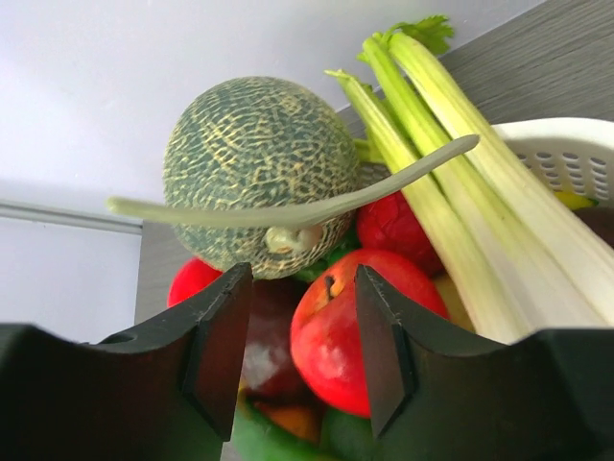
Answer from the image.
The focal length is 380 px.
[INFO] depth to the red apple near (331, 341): 16.2 cm
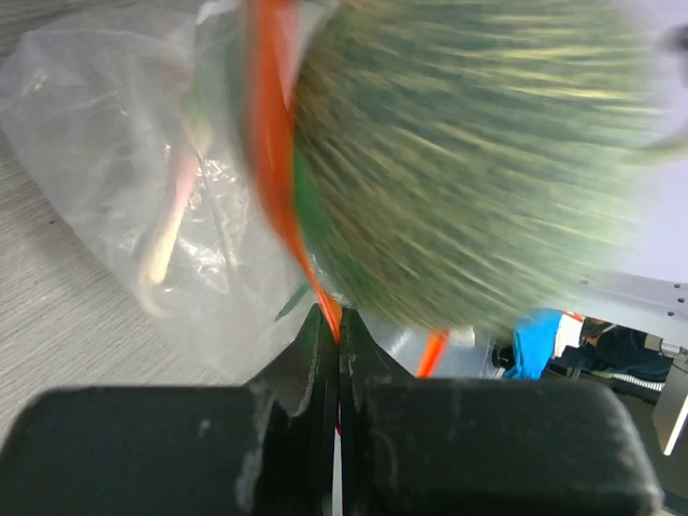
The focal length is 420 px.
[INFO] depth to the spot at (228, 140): 33.0 cm
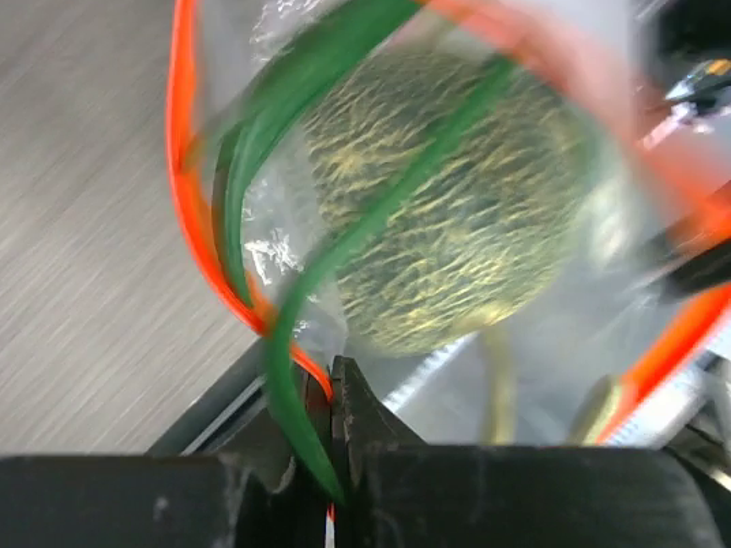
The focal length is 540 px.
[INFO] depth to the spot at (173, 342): 37.0 cm
